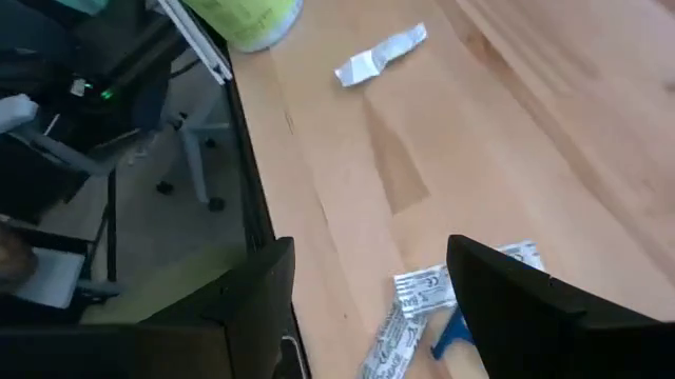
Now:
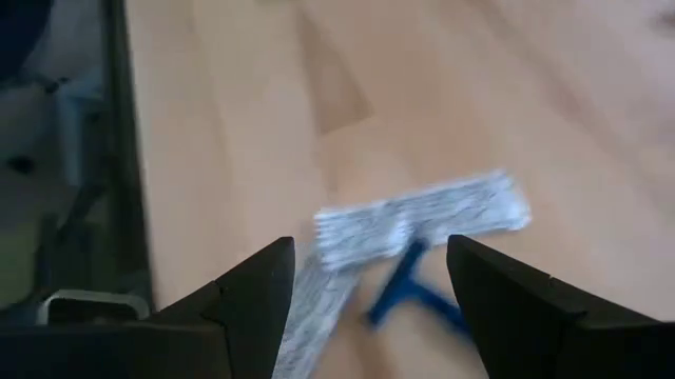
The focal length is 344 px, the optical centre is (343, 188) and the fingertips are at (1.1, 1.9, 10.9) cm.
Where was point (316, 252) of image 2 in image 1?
[399, 303]
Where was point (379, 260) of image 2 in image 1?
[442, 309]
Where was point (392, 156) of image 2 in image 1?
[447, 229]
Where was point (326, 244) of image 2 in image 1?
[405, 297]
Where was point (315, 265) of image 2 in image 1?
[399, 312]
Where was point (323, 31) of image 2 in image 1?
[386, 119]
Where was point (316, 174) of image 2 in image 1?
[393, 245]
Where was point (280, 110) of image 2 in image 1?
[361, 193]
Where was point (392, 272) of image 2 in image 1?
[450, 317]
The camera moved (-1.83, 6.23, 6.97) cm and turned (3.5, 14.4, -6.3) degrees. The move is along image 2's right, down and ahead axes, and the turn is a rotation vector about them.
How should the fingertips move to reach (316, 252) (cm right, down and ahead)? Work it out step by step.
Same point in image 1: (399, 303)
Lens distortion: small
Without the rotation = (399, 303) rotated by (-3.5, -14.4, 6.3) degrees = (298, 327)
Shift in y = 327 - 252 = 75 px
Pixels from centre = 327 - 188 = 139 px
Depth = (focal length * move down - pixels from centre * move ahead) / shift = (344 * 6.23 - 139 * 6.97) / 75 = (2143.12 - 968.83) / 75 = 1174.29 / 75 = 15.7 cm
Right of the camera = (x - centre x) * depth / focal length = (316 - 343) * 15.7 / 344 = -1.2 cm
Down from the camera = (y - centre y) * depth / focal length = (252 - 188) * 15.7 / 344 = 2.9 cm
From the fingertips = (right, down, depth) - fingertips = (-1.2, 2.9, 15.7) - (1.1, 1.9, 10.9) = (-2.3, 1.0, 4.8) cm
Is that point where the fingertips would close? no
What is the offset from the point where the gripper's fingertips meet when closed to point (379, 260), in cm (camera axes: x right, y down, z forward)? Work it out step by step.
Same point in image 1: (442, 309)
Lens distortion: small
Without the rotation = (442, 309) rotated by (-3.5, -14.4, 6.3) degrees = (340, 334)
Shift in y = 334 - 260 = 74 px
Pixels from centre = 334 - 188 = 146 px
Depth = (focal length * move down - pixels from centre * move ahead) / shift = (344 * 6.23 - 146 * 6.97) / 74 = (2143.12 - 1017.62) / 74 = 1125.5 / 74 = 15.2 cm
Right of the camera = (x - centre x) * depth / focal length = (379 - 343) * 15.2 / 344 = 1.6 cm
Down from the camera = (y - centre y) * depth / focal length = (260 - 188) * 15.2 / 344 = 3.2 cm
From the fingertips = (right, down, depth) - fingertips = (1.6, 3.2, 15.2) - (1.1, 1.9, 10.9) = (0.5, 1.3, 4.3) cm
Is that point where the fingertips would close? no
